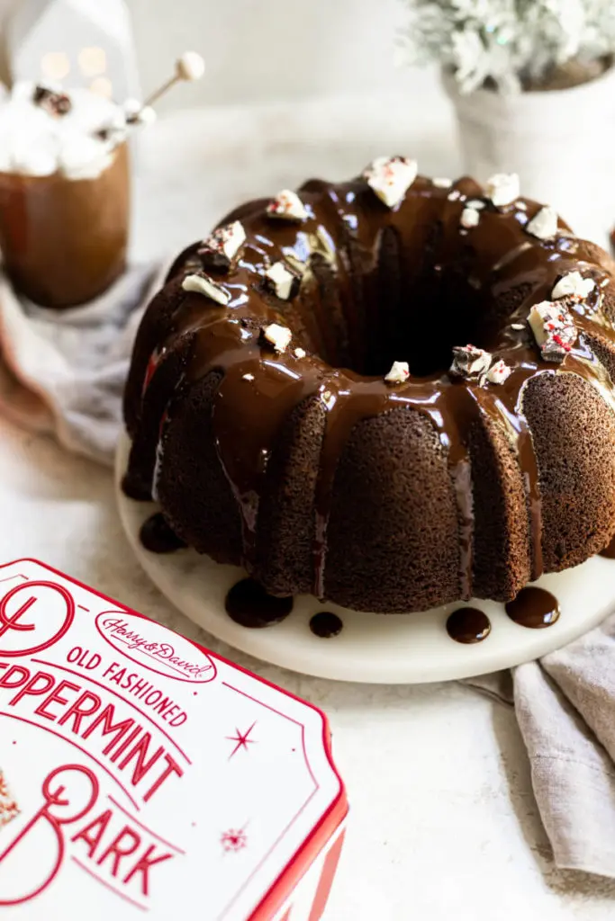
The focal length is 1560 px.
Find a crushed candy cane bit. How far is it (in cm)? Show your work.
Pixel: (552, 329)
Endpoints: (544, 300), (562, 360)
Size in the image = sqrt((562 - 544)**2 + (360 - 300)**2) = 63 px
Real size ~ 2.6 cm
Distance = focal length * real size / size in the image = 1560 * 2.6 / 63 = 64.4 cm
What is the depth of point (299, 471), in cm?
64.3
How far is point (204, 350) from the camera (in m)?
0.666
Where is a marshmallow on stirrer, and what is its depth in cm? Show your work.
Pixel: (181, 75)
Endpoints: (127, 120), (201, 58)
Size in the image = sqrt((201 - 127)**2 + (120 - 58)**2) = 97 px
Real size ~ 4.9 cm
Distance = focal length * real size / size in the image = 1560 * 4.9 / 97 = 78.8 cm
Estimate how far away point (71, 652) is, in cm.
59.1
